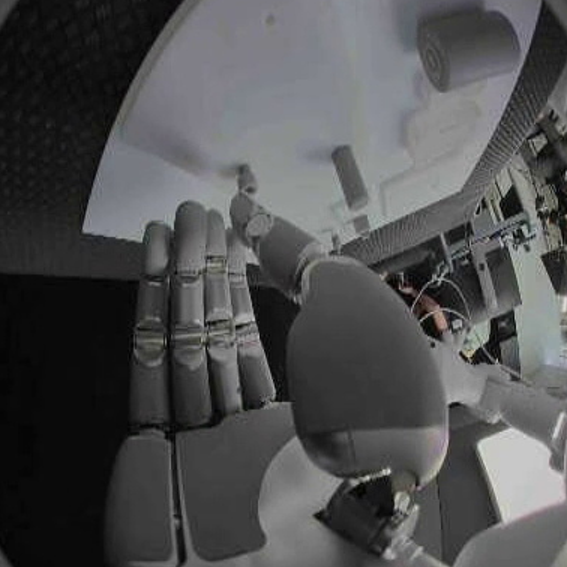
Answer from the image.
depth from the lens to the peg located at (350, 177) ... 12.9 cm
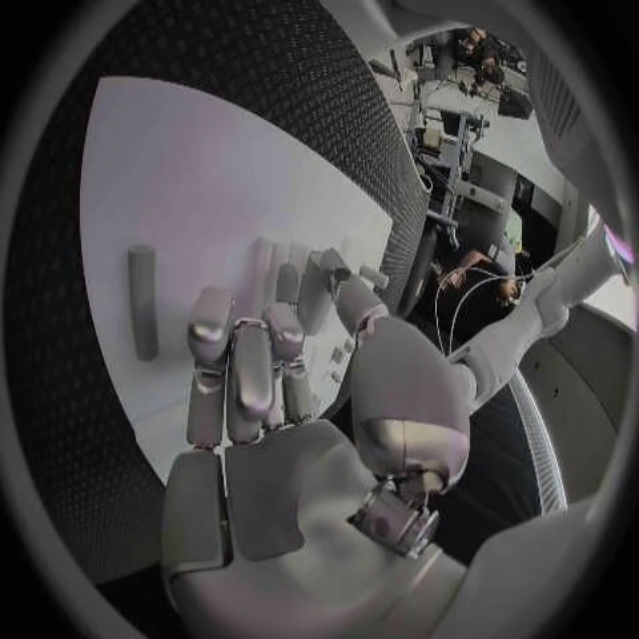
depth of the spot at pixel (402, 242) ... 41.4 cm
